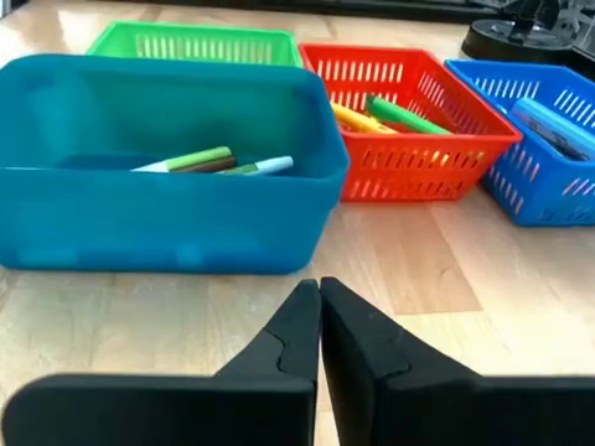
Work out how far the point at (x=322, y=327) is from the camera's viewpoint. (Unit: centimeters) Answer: Looks like 9.0 centimeters.
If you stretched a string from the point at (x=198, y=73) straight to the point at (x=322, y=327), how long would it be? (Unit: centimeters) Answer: Approximately 20.4 centimeters.
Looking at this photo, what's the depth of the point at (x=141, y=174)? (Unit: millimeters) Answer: Around 155 millimeters.
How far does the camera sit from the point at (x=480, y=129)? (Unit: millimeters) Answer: Around 273 millimeters.
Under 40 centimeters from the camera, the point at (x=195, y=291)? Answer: yes
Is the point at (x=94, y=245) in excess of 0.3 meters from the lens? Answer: no
